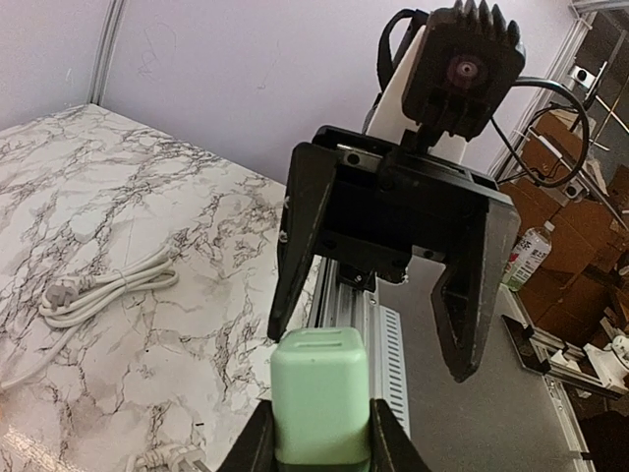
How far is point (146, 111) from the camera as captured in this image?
73.0 cm

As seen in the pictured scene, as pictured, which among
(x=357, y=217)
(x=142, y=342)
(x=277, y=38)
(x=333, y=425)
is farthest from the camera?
(x=277, y=38)

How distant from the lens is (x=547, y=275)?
6.965 ft

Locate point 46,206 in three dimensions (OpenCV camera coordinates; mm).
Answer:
(-392, -51, 363)

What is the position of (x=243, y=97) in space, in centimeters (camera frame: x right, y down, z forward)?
(-17.7, -33.1, 69.9)

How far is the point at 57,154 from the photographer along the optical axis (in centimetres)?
46.1

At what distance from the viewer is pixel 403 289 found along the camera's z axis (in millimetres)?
597

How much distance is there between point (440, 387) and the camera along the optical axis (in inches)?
16.70

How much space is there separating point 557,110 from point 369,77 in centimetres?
46.3

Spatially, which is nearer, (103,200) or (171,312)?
(171,312)

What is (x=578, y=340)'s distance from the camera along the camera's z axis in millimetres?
2379

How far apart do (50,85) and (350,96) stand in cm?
70.0

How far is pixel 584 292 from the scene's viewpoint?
215.5cm

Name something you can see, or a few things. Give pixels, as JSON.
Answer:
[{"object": "loose white cable", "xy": [108, 290]}]

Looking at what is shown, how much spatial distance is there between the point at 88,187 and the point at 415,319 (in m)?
0.580

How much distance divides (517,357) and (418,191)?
1.985 ft

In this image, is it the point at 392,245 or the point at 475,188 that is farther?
the point at 392,245

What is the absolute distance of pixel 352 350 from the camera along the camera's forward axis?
0.081 m
